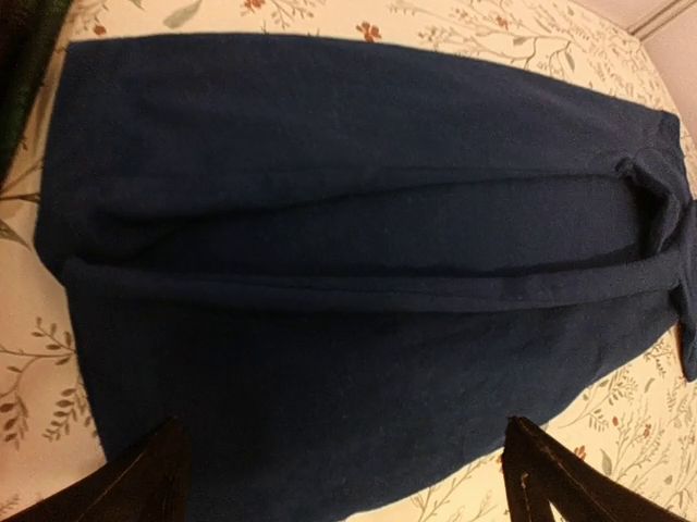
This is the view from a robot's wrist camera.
### In this photo, does the surface at (244, 496) lie less than 1.8 in from the point the shot was taken from? Reply YES or NO.
NO.

### How much distance separates the camera from the surface at (263, 117)? Reply in plain English.
Its depth is about 5.9 in.

### Assess if the surface at (172, 411) is at a larger distance from the camera than the surface at (515, 405). Reply YES or NO.
NO.

### Which is nearer to the camera, would you say: the surface at (628, 274) or the surface at (420, 440)? Reply in plain English.
The closer one is the surface at (420, 440).

### What's the distance to the surface at (583, 378) from the camera position? Reply in plain English.
The depth is 7.1 in.

